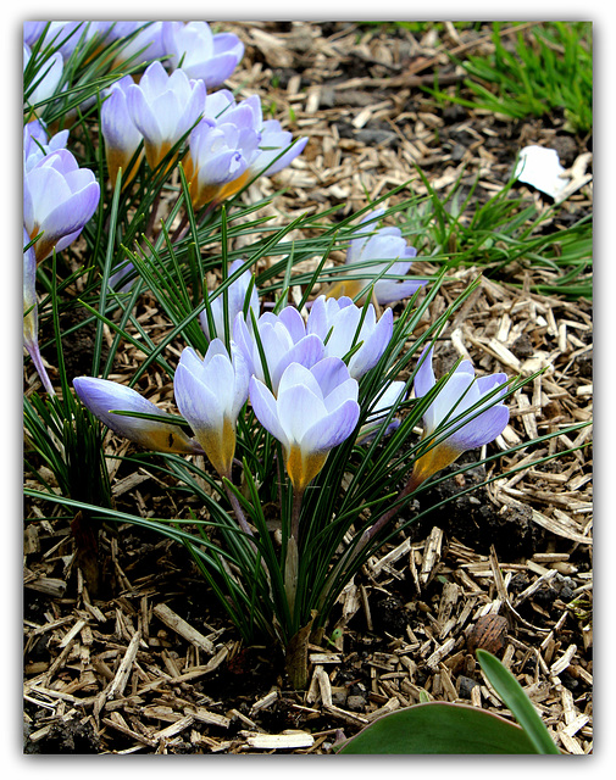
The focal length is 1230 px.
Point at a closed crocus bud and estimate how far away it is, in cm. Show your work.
Position in the image: (32, 313)
Endpoints: (23, 230), (50, 394)
Span in pixels = sqrt((50 - 23)^2 + (394 - 230)^2) = 166 px
Real span ≈ 6.3 cm
Depth = focal length * real span / span in pixels = 1230 * 6.3 / 166 = 46.7 cm
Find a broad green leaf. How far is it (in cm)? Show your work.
Position in the image: (439, 731)
Endpoints: (337, 751), (522, 731)
Span in pixels = sqrt((522 - 337)^2 + (751 - 731)^2) = 186 px
Real span ≈ 6.3 cm
Depth = focal length * real span / span in pixels = 1230 * 6.3 / 186 = 41.7 cm
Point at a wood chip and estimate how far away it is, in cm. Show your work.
Position in the image: (183, 628)
Endpoints: (155, 606), (214, 652)
Span in pixels = sqrt((214 - 155)^2 + (652 - 606)^2) = 75 px
Real span ≈ 2.9 cm
Depth = focal length * real span / span in pixels = 1230 * 2.9 / 75 = 47.6 cm
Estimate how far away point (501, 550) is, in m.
0.515
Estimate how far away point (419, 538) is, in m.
0.516
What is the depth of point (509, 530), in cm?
51.3
